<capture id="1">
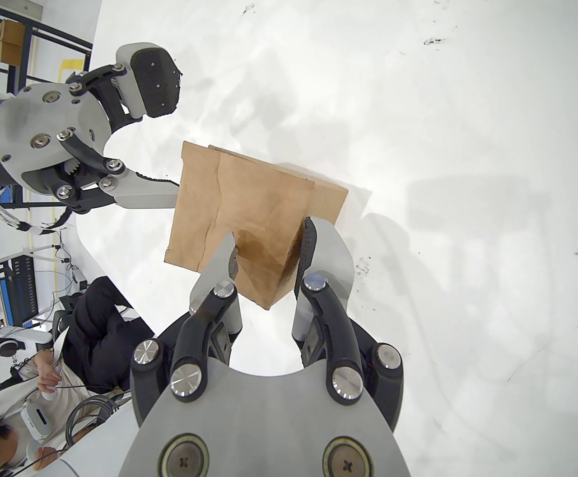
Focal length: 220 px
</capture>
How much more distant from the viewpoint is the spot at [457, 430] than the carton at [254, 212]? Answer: Around 25 mm, I think.
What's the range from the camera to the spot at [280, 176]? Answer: It's roughly 109 mm from the lens.
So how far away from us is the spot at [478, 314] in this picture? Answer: That's 133 mm.
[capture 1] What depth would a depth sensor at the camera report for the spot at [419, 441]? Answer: I'd estimate 159 mm.
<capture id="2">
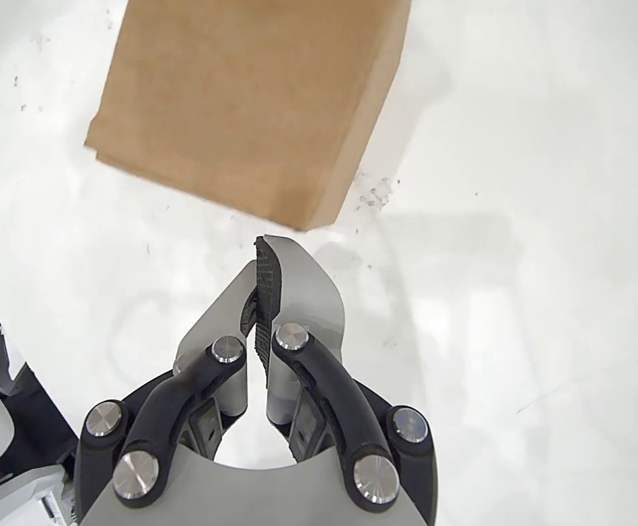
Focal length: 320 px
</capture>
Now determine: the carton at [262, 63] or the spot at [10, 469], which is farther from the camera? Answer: That would be the spot at [10, 469].
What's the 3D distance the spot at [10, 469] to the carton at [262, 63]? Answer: Just about 479 mm.
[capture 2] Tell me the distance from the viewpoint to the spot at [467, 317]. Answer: Its depth is about 163 mm.
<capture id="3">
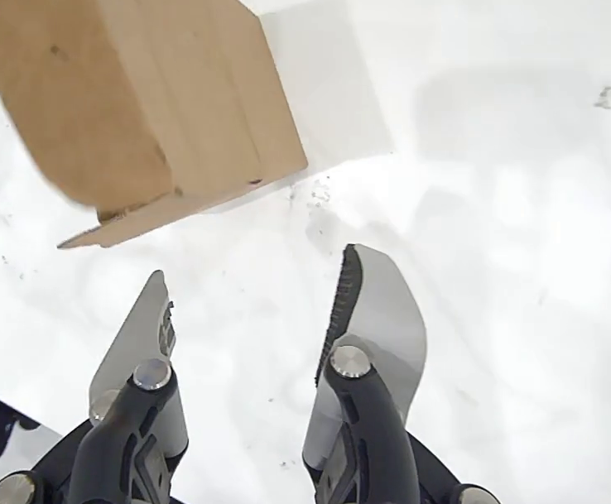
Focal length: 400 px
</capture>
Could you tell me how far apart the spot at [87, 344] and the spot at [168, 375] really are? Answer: Straight line: 262 mm.
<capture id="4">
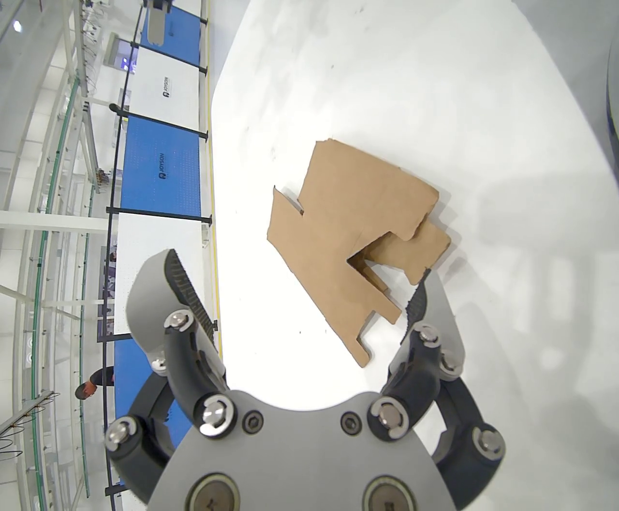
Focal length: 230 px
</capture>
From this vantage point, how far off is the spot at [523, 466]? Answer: Roughly 110 mm.
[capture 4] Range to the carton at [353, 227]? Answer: The camera is 198 mm from the carton at [353, 227].
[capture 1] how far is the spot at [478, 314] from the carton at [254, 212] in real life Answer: The distance is about 165 mm.
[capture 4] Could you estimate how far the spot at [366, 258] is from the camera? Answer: It's roughly 199 mm from the lens.
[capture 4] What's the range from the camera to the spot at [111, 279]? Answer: Depth: 2301 mm.
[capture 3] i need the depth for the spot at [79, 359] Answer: Its depth is about 303 mm.
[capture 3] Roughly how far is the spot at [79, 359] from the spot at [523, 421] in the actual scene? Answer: I'd say 319 mm.
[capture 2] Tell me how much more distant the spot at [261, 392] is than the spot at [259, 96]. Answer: Just about 103 mm.
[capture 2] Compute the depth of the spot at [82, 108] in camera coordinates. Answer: Approximately 184 mm.
